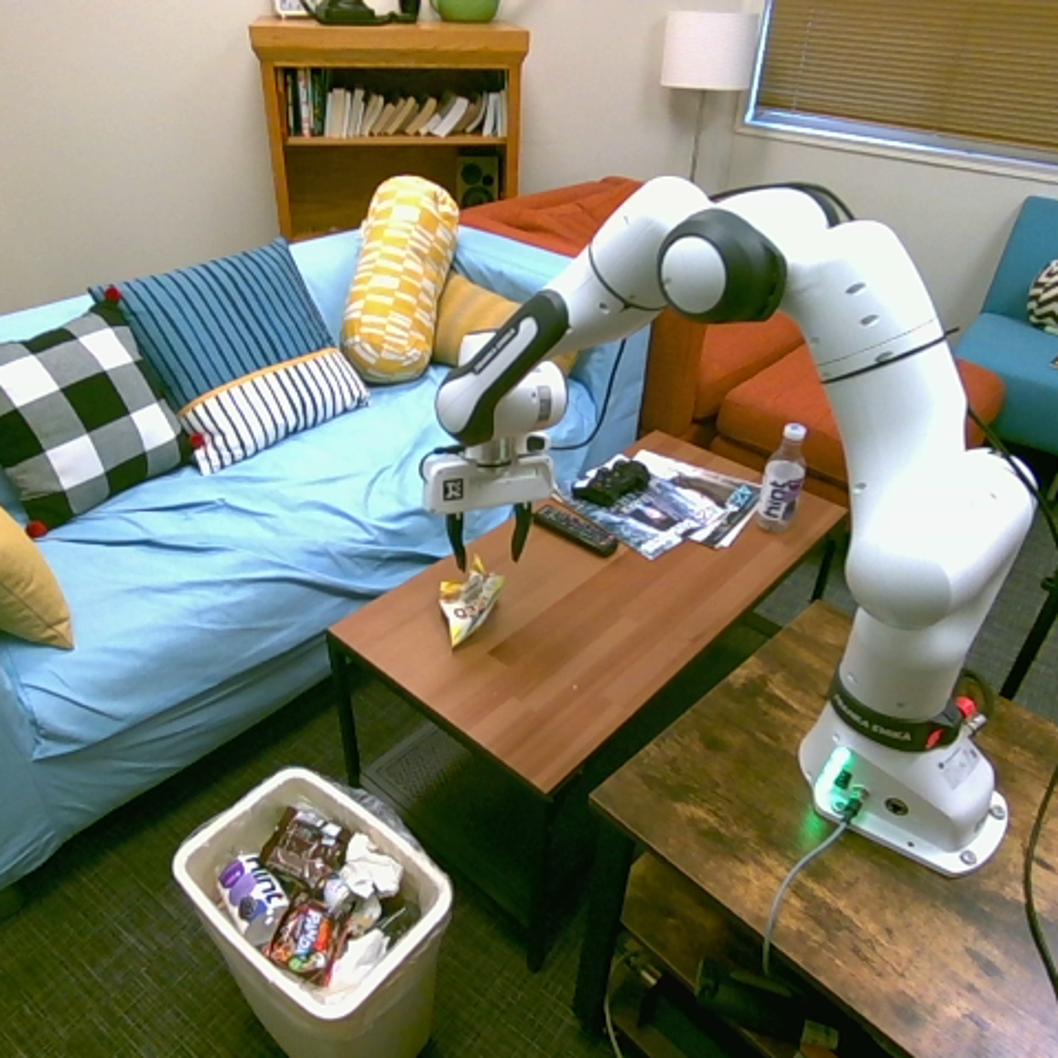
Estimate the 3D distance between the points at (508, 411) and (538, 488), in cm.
23.2
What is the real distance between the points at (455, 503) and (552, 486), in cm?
15.5
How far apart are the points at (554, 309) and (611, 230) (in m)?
0.101
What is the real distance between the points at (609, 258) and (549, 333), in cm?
10.2
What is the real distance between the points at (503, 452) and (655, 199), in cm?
44.7
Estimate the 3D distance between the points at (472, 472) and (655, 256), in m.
0.454
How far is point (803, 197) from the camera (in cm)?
81.3
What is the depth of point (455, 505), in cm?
124.7
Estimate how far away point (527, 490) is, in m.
1.289
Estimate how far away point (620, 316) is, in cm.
94.5
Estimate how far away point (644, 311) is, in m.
0.942
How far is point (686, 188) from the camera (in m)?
0.861
